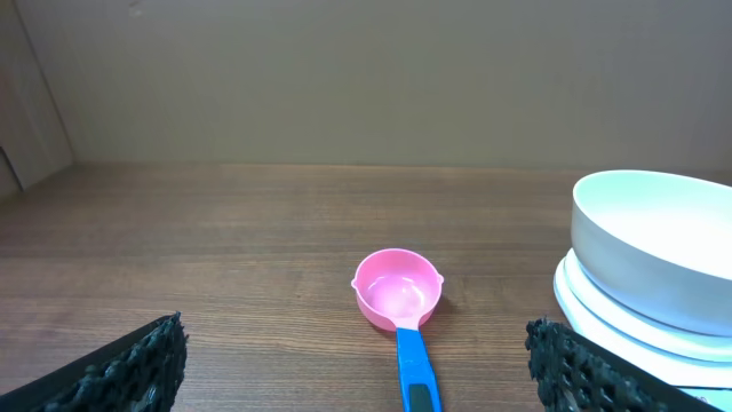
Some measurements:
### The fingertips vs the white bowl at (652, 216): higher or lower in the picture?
lower

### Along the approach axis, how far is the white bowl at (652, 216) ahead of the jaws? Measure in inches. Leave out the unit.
9.2

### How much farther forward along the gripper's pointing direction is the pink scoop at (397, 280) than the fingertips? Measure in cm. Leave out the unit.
21.6

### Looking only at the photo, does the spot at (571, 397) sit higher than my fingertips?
no

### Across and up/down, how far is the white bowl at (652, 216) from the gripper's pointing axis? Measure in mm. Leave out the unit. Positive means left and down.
(-267, 87)

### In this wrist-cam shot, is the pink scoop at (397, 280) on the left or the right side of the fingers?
right

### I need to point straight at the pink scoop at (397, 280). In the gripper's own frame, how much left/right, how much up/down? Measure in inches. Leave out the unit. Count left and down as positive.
(-1.2, 5.7)

